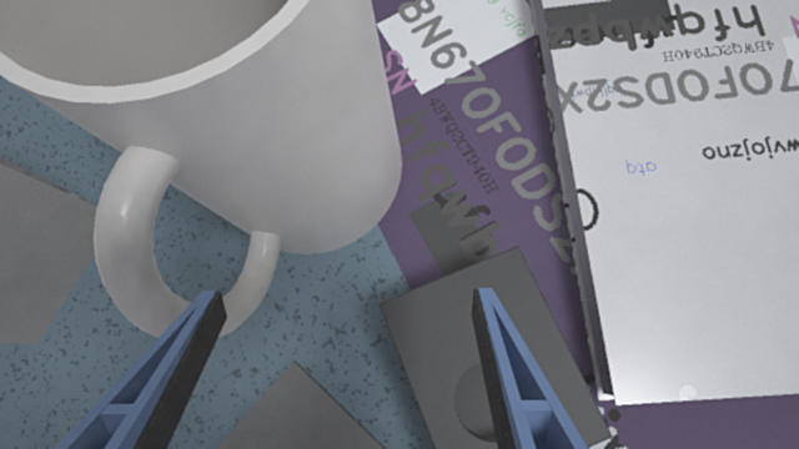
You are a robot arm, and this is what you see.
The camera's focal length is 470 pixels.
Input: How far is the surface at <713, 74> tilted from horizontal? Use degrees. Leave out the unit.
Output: 0
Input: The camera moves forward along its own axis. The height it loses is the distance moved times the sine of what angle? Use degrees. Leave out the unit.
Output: 73
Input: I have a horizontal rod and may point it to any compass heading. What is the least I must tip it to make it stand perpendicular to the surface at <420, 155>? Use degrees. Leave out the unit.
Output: 90
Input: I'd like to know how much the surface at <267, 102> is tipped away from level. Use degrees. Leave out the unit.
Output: 90
